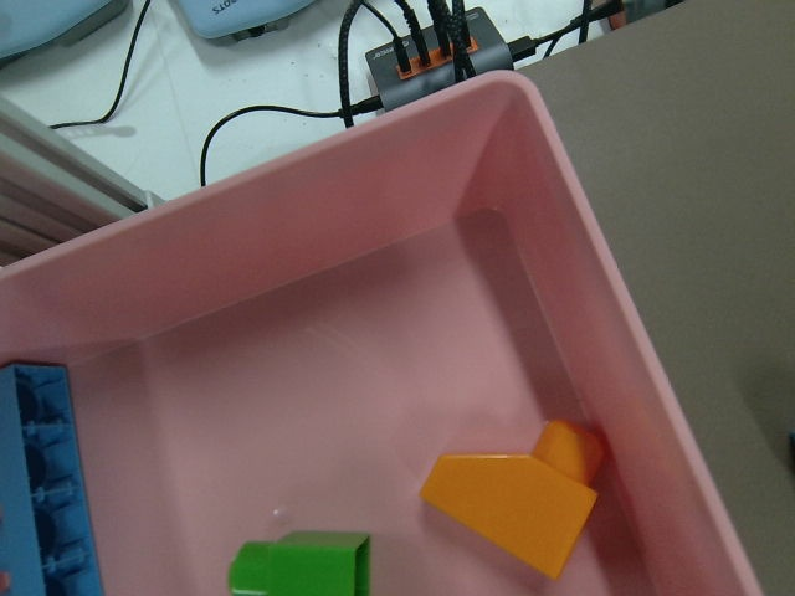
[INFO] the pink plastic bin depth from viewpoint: 29.5 cm
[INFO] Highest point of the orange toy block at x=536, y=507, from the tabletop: 3.4 cm
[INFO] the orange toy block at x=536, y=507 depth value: 23.1 cm
